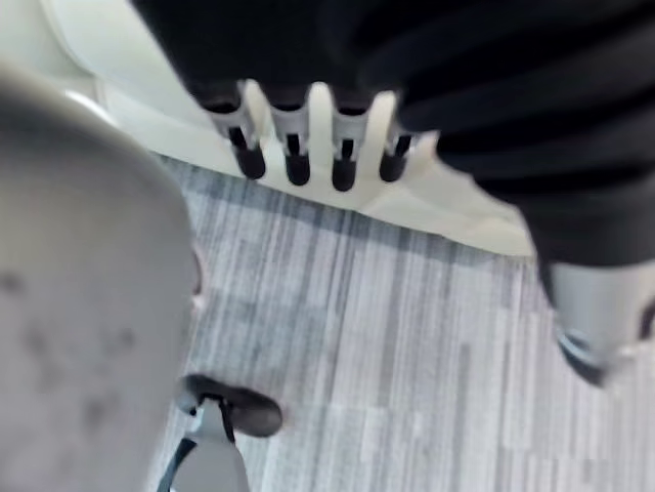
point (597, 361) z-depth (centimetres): 17.4
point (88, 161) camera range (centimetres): 13.2
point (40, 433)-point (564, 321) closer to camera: point (40, 433)
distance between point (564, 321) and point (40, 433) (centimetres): 24.3
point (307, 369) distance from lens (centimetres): 59.9
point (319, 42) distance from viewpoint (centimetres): 9.1
